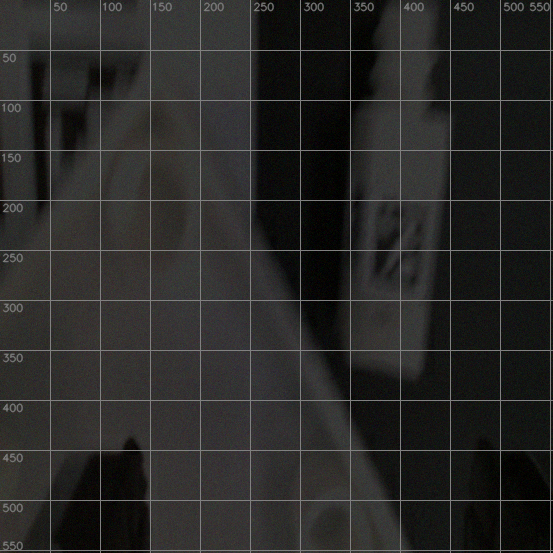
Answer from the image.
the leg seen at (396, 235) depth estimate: 158 mm
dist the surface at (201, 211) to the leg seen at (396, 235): 86 mm
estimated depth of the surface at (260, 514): 200 mm
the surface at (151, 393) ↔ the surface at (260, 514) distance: 65 mm
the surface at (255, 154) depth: 180 mm
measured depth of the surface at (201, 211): 180 mm
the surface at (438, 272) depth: 193 mm
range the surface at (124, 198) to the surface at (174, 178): 21 mm
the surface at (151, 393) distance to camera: 189 mm
